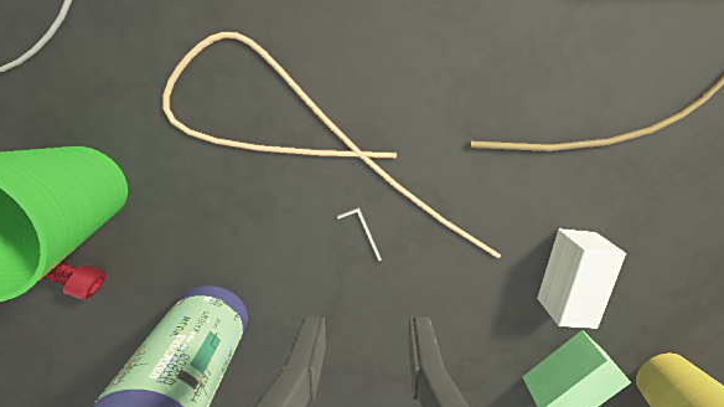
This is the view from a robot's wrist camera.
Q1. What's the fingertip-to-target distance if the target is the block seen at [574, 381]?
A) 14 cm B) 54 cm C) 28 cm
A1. C)

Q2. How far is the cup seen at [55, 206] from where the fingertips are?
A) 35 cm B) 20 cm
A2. B)

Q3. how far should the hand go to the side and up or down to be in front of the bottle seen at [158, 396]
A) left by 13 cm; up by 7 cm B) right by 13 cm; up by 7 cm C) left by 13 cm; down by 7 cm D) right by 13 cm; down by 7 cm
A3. C)

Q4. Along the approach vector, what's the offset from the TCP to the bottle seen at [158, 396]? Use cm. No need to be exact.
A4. 3 cm

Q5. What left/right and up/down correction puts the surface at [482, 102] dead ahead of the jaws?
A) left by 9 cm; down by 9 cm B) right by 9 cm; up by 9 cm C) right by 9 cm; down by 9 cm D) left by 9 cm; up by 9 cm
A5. B)

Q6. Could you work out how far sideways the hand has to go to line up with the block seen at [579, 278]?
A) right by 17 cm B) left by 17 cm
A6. A)

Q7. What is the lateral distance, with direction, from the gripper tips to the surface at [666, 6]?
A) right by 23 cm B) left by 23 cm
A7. A)

